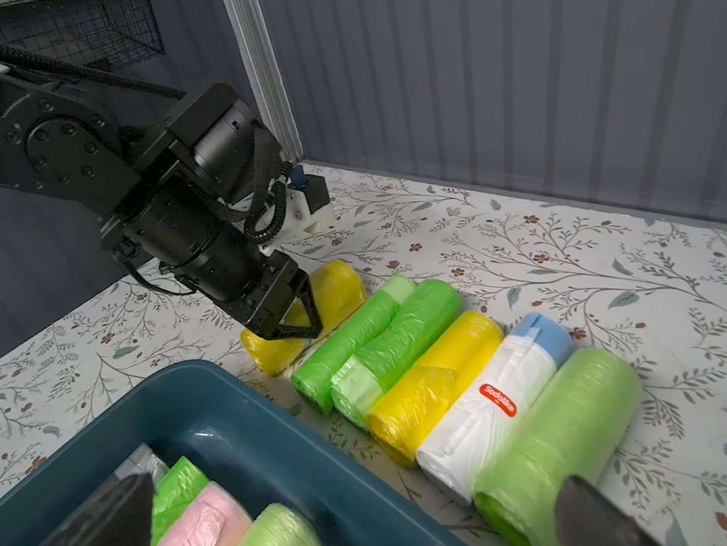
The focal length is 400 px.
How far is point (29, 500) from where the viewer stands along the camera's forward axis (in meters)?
0.28

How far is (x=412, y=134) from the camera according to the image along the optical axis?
66.8 centimetres

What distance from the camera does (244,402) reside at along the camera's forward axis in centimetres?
30.4

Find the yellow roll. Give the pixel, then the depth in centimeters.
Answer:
(340,290), 42.5 centimeters

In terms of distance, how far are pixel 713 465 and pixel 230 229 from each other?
1.208 feet

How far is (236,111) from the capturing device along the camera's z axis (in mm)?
279

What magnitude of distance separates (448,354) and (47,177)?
293 mm

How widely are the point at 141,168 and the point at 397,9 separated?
46.1 centimetres

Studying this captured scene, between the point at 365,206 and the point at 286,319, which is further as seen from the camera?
the point at 365,206

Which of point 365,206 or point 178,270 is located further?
point 365,206

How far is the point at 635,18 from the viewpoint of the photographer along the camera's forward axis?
0.41 metres

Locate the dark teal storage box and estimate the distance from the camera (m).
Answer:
[236,414], 0.327 m

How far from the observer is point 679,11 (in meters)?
0.38

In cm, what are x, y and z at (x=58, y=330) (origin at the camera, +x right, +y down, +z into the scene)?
(-43.4, 7.6, 56.7)

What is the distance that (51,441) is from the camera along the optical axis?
0.41 metres

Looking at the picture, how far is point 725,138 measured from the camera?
409mm

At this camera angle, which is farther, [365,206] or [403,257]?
[365,206]

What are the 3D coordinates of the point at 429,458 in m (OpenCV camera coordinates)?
(0.044, 0.116, 0.273)

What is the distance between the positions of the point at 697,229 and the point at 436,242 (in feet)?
0.90
